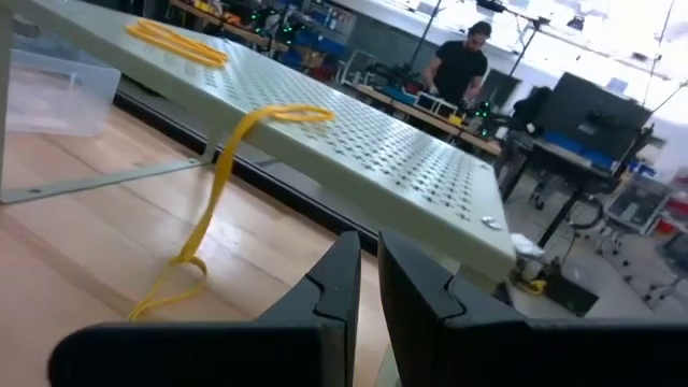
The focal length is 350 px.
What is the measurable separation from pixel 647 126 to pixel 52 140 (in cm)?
347.2

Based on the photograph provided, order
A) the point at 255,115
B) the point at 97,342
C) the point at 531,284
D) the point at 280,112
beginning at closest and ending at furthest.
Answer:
the point at 97,342
the point at 255,115
the point at 280,112
the point at 531,284

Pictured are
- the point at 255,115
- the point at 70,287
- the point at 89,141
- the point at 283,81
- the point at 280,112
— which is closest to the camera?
the point at 255,115

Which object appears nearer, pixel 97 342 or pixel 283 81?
pixel 97 342

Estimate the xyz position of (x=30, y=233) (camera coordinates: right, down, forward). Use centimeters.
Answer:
(-22.4, 3.1, 24.9)

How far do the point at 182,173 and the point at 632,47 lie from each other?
14.099 ft

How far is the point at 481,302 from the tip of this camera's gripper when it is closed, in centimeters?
4.7

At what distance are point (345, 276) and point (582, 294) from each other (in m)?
3.361

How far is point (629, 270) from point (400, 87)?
359.6cm

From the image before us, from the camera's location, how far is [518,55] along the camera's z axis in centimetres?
362.5

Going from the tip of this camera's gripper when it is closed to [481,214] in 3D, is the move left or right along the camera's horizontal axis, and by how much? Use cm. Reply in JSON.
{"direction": "right", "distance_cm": 6.1}

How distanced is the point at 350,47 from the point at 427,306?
443.9 cm

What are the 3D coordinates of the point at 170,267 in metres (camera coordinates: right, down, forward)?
(-0.136, 0.060, 0.276)

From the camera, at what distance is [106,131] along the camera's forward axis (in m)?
0.426

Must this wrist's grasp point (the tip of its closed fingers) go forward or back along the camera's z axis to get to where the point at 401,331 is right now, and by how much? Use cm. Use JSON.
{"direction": "back", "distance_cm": 2.7}

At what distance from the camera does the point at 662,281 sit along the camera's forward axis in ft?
13.035

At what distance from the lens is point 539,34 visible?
139.23 inches

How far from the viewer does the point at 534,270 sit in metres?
2.822

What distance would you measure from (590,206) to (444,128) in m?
1.736

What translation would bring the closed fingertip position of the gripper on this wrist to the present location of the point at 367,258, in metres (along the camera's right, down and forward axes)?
(0.018, 0.060, 0.298)

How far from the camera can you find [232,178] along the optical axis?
45.1 cm

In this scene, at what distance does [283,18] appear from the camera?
354.4 cm

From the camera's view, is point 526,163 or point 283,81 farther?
point 526,163

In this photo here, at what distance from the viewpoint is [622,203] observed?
13.156ft

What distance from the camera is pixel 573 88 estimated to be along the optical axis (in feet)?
8.931

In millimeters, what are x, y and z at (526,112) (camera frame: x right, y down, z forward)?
(1571, -674, 2981)

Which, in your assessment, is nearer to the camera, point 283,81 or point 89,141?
point 283,81
